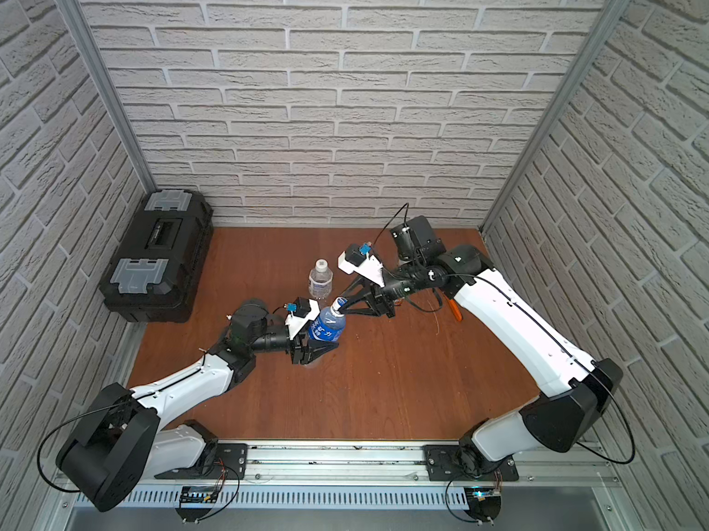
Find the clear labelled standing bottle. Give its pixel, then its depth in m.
(321, 281), 0.871 m
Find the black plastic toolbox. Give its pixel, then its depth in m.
(154, 273), 0.870 m
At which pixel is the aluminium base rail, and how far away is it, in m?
(303, 474), 0.761 m
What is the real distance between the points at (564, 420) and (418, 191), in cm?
86.1
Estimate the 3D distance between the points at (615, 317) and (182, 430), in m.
0.945
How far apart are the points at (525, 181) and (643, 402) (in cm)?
65.6
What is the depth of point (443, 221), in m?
1.258
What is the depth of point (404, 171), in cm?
109.5
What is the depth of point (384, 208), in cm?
121.3
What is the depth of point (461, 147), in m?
1.023
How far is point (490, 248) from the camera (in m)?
1.236
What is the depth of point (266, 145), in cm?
102.0
